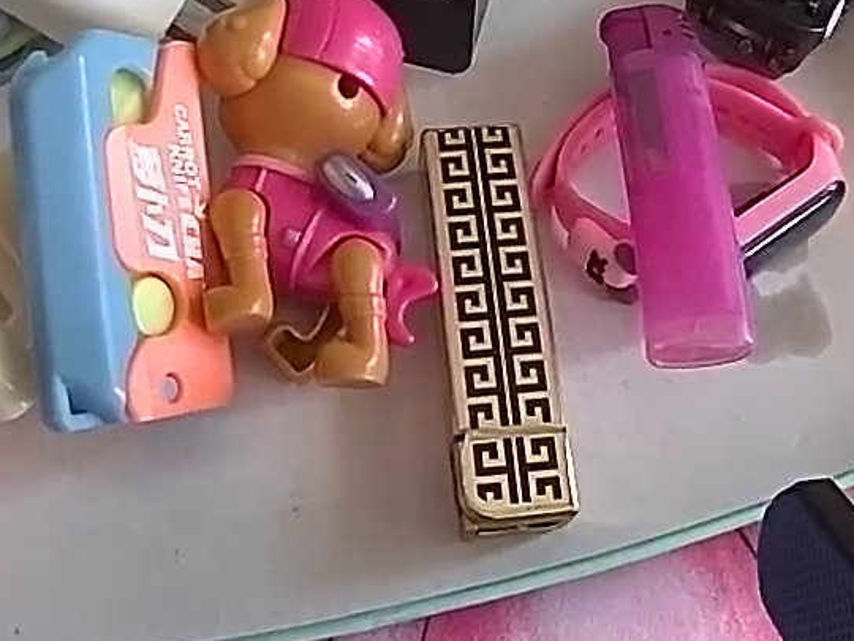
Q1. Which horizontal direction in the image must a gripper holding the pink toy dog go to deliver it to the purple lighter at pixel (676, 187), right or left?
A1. right

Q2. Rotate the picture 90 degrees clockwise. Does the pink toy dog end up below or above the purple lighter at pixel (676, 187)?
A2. above

